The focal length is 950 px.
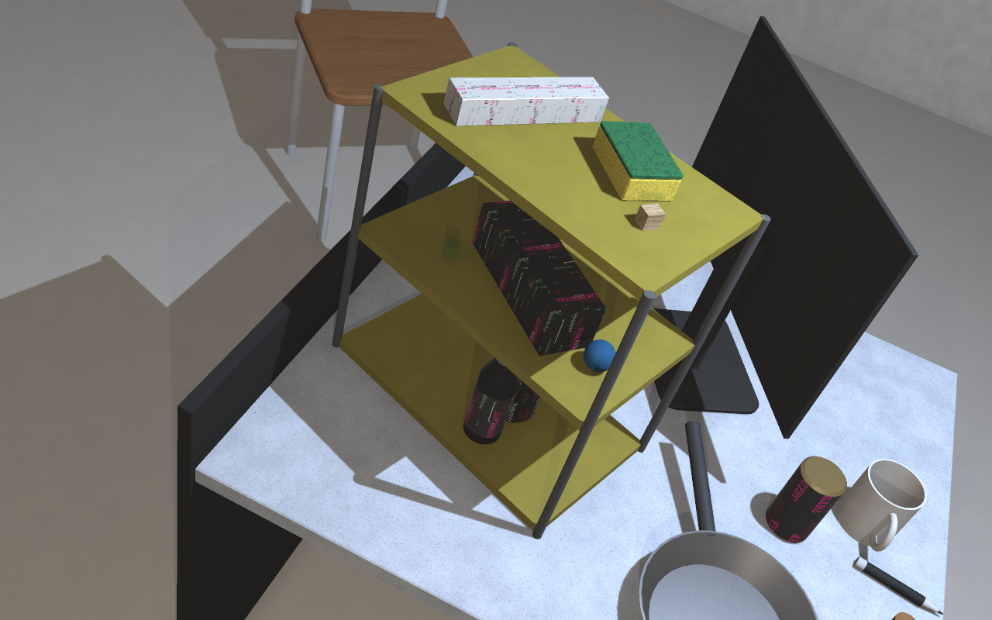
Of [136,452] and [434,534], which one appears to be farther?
[136,452]

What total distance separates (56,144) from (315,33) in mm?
802

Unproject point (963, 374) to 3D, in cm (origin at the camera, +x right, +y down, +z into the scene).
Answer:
(138.0, 19.1, 280.9)

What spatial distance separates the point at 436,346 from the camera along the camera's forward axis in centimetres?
143.8

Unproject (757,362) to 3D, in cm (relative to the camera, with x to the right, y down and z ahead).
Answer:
(37.5, 7.5, 136.6)

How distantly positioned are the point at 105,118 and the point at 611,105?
1717 millimetres

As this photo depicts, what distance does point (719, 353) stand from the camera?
5.198 feet

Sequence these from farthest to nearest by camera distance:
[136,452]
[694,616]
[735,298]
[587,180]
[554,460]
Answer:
[136,452] → [735,298] → [554,460] → [694,616] → [587,180]

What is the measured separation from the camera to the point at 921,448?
1.546m

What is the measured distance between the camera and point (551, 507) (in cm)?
120.2

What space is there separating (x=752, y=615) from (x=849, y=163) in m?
0.593

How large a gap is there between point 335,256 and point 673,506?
1.962ft

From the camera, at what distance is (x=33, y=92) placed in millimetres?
2750

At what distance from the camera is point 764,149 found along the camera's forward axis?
1394 mm

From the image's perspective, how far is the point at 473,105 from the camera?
1.081 meters

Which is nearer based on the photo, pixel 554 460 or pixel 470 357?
pixel 554 460

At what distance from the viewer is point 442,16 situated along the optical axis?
2.660 meters
